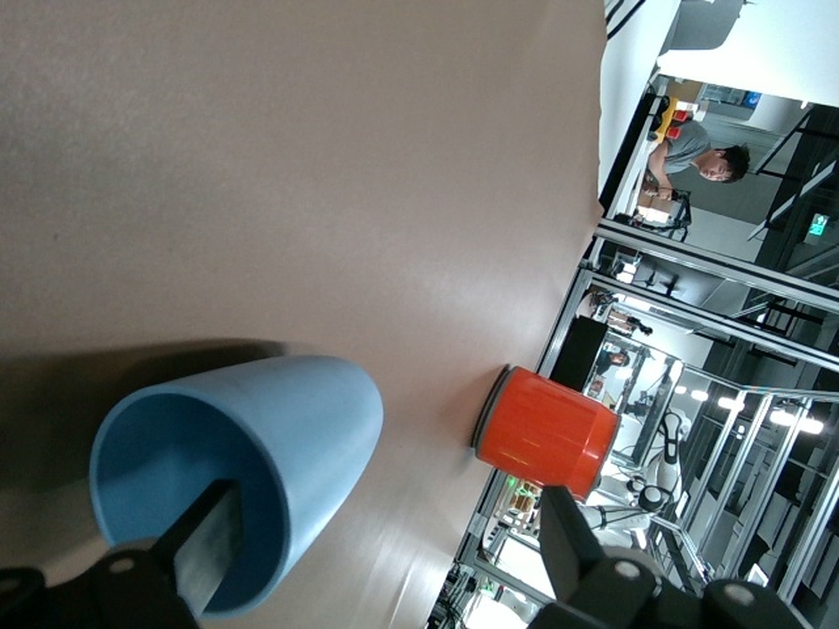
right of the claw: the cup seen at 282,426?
No.
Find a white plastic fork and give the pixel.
This image doesn't seem to have a white plastic fork in it.
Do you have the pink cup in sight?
No.
